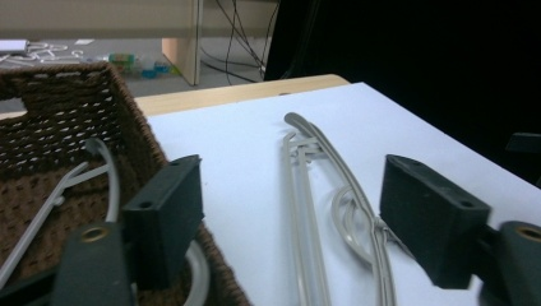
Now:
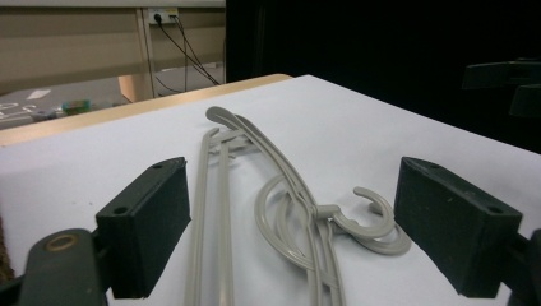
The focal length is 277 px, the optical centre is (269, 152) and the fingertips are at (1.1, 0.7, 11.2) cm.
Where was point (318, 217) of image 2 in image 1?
[377, 225]
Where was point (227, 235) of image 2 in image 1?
[313, 227]
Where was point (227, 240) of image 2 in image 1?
[313, 231]
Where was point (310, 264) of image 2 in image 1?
[374, 260]
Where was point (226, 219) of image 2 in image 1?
[311, 215]
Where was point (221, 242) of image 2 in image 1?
[311, 234]
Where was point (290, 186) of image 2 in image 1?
[355, 195]
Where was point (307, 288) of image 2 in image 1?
[372, 277]
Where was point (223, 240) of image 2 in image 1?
[311, 231]
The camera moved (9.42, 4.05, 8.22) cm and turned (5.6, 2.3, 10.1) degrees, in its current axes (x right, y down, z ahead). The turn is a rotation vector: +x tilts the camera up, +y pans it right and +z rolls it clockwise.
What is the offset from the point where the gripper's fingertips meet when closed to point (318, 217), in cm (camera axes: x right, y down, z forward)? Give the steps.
In image 1: (377, 225)
Lens distortion: small
Without the rotation = (377, 225) rotated by (-5.6, -2.3, -10.1) degrees = (381, 234)
Disparity in x = 381 − 318 = 63 px
Pixels from centre = 381 − 269 = 112 px
Depth = (focal length × move right − pixels from centre × move ahead) / disparity = (277 × 9.42 − 112 × 8.22) / 63 = (2609.34 − 920.64) / 63 = 1688.7 / 63 = 26.8 cm
Right of the camera = (x − centre x) × depth / focal length = (318 − 269) × 26.8 / 277 = 4.7 cm
Down from the camera = (y − centre y) × depth / focal length = (217 − 152) × 26.8 / 277 = 6.3 cm
Offset = (right, down, depth) − fingertips = (4.7, 6.3, 26.8) − (1.1, 0.7, 11.2) = (3.6, 5.6, 15.6) cm
Between the fingers? no
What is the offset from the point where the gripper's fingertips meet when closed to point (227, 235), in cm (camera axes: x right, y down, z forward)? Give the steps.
In image 1: (313, 227)
Lens distortion: small
Without the rotation = (313, 227) rotated by (-5.6, -2.3, -10.1) degrees = (318, 248)
Disparity in x = 318 − 227 = 91 px
Pixels from centre = 318 − 269 = 49 px
Depth = (focal length × move right − pixels from centre × move ahead) / disparity = (277 × 9.42 − 49 × 8.22) / 91 = (2609.34 − 402.78) / 91 = 2206.56 / 91 = 24.2 cm
Right of the camera = (x − centre x) × depth / focal length = (227 − 269) × 24.2 / 277 = -3.7 cm
Down from the camera = (y − centre y) × depth / focal length = (235 − 152) × 24.2 / 277 = 7.3 cm
Offset = (right, down, depth) − fingertips = (-3.7, 7.3, 24.2) − (1.1, 0.7, 11.2) = (-4.8, 6.6, 13.0) cm
Between the fingers? no
